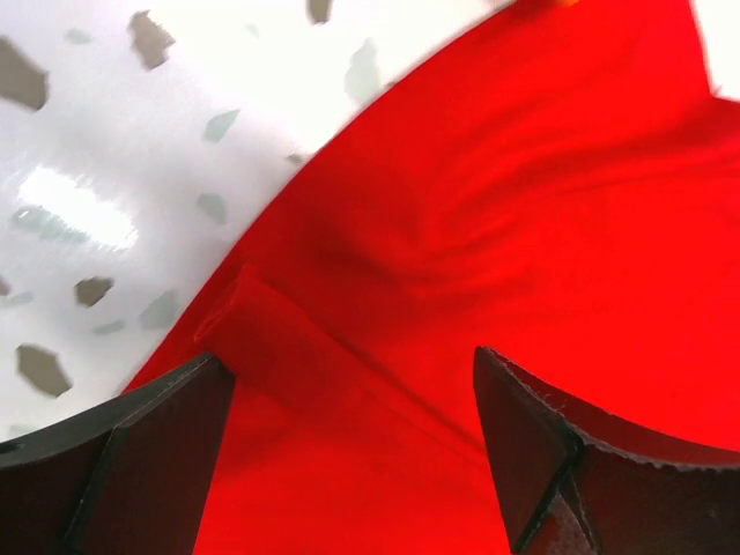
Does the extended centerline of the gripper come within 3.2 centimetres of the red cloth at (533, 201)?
No
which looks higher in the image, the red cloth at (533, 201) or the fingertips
The red cloth at (533, 201)
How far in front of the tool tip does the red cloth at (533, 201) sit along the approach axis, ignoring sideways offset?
6.1 centimetres
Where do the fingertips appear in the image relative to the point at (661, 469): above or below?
Above
